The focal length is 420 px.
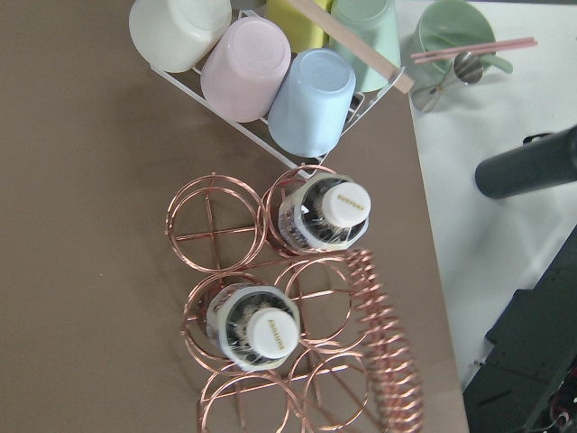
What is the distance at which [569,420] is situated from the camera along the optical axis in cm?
49.6

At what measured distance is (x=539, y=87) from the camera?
0.766 m

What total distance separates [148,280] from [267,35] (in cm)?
27.6

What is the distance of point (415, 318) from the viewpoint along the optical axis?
1.723 ft

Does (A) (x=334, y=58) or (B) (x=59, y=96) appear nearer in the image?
(A) (x=334, y=58)

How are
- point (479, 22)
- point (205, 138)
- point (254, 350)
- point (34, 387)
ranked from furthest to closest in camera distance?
point (479, 22), point (205, 138), point (34, 387), point (254, 350)

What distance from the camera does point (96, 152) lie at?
460mm

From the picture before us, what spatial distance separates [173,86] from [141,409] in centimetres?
35.8

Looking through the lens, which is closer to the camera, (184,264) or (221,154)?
(184,264)

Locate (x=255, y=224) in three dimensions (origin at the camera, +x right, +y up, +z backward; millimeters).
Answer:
(-38, -6, -484)

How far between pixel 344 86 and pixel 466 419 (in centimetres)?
46.3

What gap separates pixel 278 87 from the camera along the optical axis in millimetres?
362

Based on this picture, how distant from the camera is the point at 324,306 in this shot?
49.8 cm

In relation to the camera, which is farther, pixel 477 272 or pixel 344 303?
pixel 477 272

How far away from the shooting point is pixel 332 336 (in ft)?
1.607

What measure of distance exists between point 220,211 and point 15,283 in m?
0.218

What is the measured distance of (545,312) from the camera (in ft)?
2.047

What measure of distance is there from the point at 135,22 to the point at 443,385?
52.4 centimetres

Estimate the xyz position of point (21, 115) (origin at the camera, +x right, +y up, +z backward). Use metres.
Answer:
(-0.286, 0.111, -0.446)

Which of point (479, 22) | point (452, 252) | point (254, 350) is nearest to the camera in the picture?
point (254, 350)

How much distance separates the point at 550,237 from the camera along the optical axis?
71.6cm

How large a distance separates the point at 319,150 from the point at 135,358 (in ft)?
0.936

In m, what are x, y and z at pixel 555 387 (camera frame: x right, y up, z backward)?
(0.315, -0.199, -0.492)
